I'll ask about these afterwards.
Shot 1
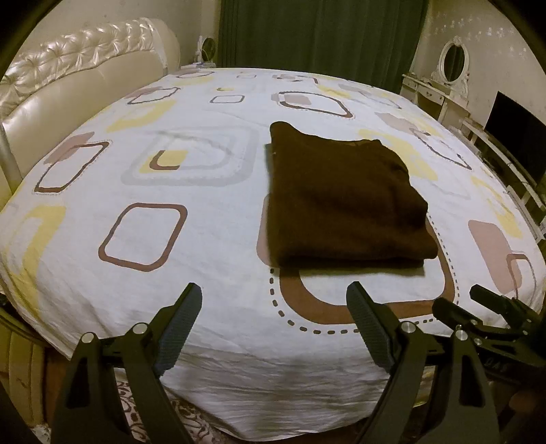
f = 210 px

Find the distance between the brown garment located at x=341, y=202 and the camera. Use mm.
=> about 213 mm
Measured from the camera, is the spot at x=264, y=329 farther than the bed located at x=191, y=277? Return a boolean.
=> false
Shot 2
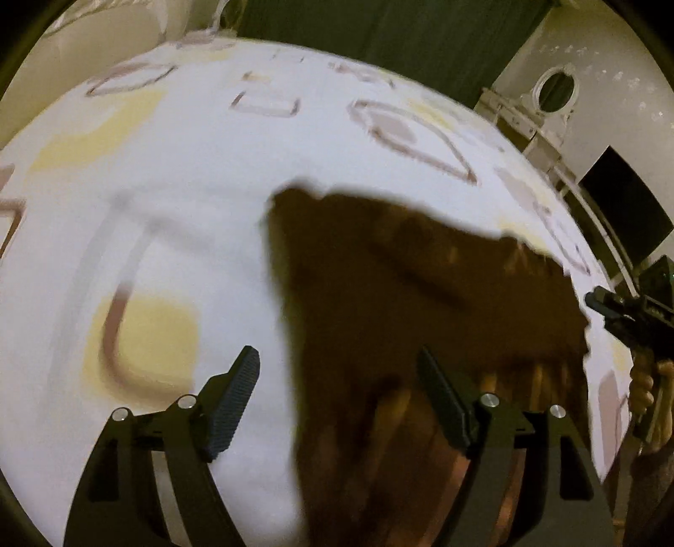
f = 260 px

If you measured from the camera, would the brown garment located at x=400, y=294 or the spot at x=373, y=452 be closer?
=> the spot at x=373, y=452
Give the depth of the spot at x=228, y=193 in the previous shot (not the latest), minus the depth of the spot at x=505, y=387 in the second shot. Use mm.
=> 96 mm
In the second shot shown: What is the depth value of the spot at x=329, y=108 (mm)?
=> about 382 mm
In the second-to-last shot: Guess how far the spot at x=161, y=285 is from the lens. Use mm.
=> about 180 mm
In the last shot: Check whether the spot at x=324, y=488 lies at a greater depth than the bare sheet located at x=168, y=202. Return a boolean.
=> false
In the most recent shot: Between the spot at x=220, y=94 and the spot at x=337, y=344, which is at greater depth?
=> the spot at x=220, y=94
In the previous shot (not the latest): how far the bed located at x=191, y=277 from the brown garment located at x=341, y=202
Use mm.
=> about 172 mm
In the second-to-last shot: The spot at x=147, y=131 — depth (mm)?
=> about 415 mm
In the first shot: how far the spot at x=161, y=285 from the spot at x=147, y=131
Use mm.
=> about 435 mm
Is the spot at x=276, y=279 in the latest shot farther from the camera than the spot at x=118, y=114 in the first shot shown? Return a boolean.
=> false
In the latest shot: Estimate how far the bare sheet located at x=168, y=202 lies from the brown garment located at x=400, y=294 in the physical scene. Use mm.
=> about 210 mm
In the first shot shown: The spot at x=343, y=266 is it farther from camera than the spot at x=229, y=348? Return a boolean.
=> true
